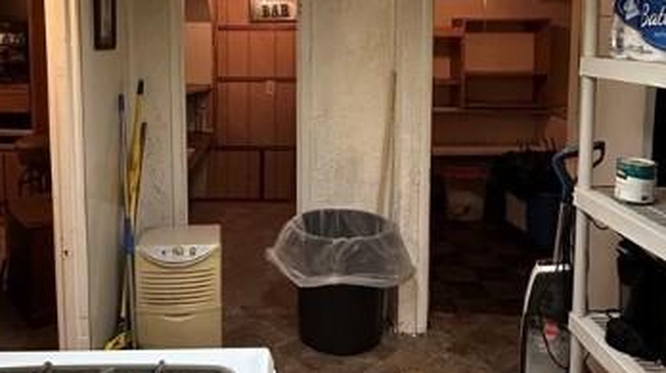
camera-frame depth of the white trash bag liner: 2.40 m.
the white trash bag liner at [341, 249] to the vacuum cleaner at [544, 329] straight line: 0.70 m.
